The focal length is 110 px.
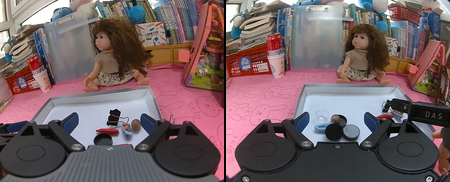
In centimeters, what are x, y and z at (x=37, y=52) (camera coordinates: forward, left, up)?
(46.2, 37.9, 19.1)

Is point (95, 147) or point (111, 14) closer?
point (95, 147)

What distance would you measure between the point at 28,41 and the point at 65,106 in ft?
1.318

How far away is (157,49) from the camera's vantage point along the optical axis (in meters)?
0.409

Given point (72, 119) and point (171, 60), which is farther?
point (171, 60)

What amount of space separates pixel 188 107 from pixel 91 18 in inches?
18.22

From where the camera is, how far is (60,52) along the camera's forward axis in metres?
0.467

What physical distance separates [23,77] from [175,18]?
84.6 centimetres

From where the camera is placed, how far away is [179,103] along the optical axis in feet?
0.797

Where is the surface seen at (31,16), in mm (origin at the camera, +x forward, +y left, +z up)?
(548, 608, 558)

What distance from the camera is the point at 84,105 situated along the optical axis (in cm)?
31.1

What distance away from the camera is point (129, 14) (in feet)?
1.224

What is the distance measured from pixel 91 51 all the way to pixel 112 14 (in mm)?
194

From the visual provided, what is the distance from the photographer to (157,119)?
0.193 metres

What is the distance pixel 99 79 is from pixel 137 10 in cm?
30.9

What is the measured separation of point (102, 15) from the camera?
403 mm

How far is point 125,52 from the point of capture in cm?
32.4

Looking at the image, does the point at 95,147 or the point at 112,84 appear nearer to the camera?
the point at 95,147

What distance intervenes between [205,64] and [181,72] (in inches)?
5.47

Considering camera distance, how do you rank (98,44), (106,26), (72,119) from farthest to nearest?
(98,44), (106,26), (72,119)

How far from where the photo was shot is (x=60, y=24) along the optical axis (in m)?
0.414

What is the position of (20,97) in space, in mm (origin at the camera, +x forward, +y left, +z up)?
(505, 531, -43)

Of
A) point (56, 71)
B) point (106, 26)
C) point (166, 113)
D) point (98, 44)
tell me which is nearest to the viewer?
point (166, 113)
